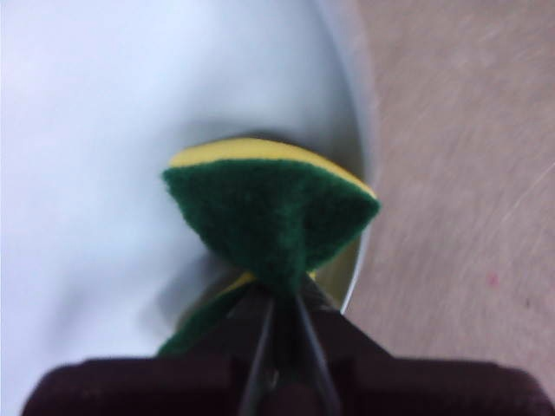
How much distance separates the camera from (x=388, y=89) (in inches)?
11.77

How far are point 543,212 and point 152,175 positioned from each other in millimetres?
316

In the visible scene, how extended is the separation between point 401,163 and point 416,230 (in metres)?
0.051

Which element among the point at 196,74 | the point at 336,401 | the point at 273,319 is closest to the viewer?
the point at 336,401

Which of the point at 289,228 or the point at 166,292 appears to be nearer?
the point at 289,228

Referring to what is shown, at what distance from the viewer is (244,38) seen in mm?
168

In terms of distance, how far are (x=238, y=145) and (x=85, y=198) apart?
0.233 ft

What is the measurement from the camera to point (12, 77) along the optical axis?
0.144m

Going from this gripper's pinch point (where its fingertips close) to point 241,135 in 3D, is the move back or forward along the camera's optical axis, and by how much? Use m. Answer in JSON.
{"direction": "forward", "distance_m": 0.051}

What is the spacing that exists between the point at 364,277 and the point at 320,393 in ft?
0.655

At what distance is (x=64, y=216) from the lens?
0.169 m

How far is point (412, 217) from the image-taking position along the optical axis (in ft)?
0.954

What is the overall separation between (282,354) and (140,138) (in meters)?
0.109

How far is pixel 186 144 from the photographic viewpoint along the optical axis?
17.7 cm

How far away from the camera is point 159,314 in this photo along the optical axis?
0.194 metres

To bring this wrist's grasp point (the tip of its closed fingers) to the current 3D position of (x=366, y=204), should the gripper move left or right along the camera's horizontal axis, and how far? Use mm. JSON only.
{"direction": "right", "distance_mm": 35}

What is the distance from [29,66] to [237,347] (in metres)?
0.132

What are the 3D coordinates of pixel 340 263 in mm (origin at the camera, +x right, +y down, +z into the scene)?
(36, 37, 251)

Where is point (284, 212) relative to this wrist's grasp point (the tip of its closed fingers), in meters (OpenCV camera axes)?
(0.000, -0.024, 0.001)

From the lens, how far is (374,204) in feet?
0.562

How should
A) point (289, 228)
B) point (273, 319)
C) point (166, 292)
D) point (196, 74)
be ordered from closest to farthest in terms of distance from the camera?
point (273, 319), point (289, 228), point (196, 74), point (166, 292)

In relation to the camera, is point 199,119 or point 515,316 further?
point 515,316

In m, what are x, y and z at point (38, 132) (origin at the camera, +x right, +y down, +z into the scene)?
(-0.097, -0.030, 0.155)

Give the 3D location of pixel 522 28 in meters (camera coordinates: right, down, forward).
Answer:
(0.212, -0.160, 0.349)

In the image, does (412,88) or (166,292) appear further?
(412,88)

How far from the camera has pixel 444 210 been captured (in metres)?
0.300

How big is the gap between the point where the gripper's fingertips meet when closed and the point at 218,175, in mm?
46
